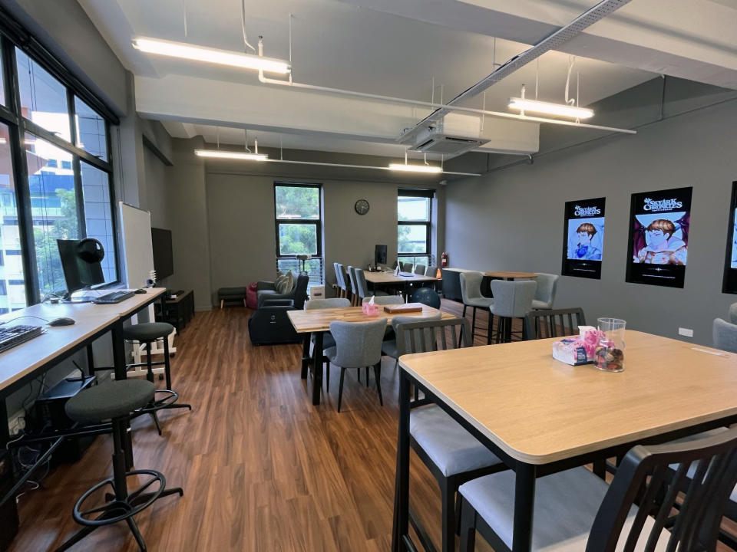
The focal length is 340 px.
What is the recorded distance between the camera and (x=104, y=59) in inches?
134

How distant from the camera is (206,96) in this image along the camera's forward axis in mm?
4461

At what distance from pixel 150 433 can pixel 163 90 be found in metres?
4.11

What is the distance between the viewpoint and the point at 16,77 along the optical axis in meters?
2.36

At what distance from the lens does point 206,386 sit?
3.38 metres

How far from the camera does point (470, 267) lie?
8.13 m

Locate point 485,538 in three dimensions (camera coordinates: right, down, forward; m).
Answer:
(0.37, 0.82, 1.05)

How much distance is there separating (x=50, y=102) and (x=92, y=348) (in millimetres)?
2149

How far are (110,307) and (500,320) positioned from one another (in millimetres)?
3975

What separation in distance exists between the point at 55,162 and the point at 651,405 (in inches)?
169

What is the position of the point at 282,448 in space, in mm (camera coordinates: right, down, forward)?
(-601, 1216, 2367)

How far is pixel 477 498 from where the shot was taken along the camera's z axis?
111cm

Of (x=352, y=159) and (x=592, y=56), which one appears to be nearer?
(x=592, y=56)

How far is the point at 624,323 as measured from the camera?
160cm

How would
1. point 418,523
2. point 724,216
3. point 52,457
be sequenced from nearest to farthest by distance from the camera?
point 418,523, point 52,457, point 724,216

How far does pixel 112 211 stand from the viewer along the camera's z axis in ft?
13.7

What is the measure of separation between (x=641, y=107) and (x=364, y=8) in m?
4.04

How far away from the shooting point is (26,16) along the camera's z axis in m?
2.15

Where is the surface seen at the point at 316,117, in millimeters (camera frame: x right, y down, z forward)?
(-759, -2321, 4934)

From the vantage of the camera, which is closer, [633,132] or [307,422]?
[307,422]

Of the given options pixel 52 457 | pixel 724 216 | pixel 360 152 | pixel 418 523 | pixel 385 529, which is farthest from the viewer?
pixel 360 152

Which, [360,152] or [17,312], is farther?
[360,152]

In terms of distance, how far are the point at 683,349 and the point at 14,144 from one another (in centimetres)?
426
